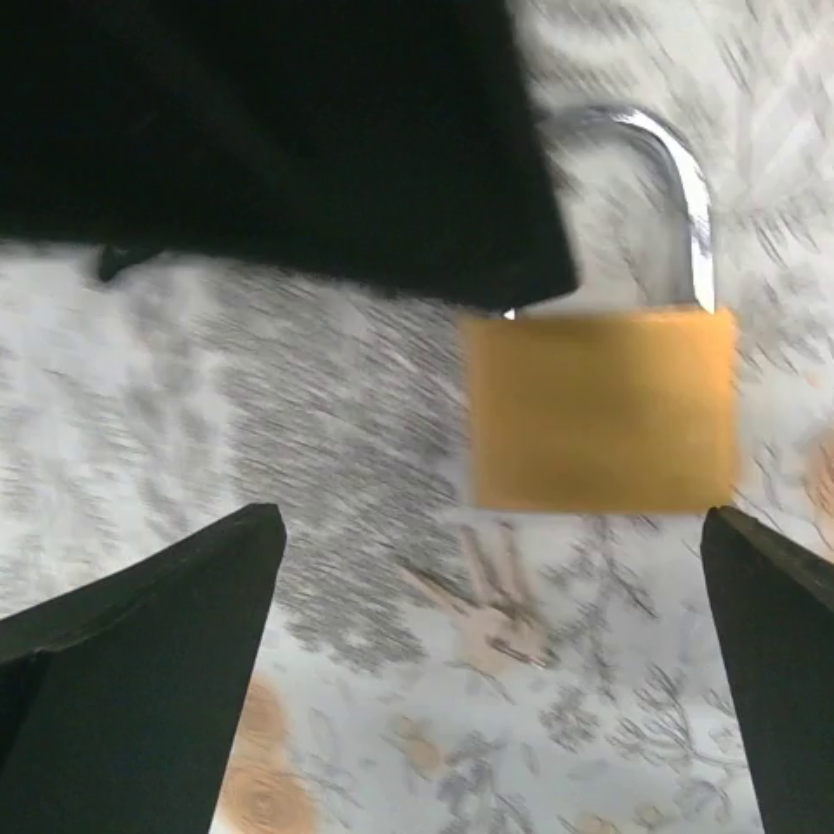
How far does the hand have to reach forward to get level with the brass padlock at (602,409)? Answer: Approx. 0.039 m.
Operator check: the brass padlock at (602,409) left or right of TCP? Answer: Right.
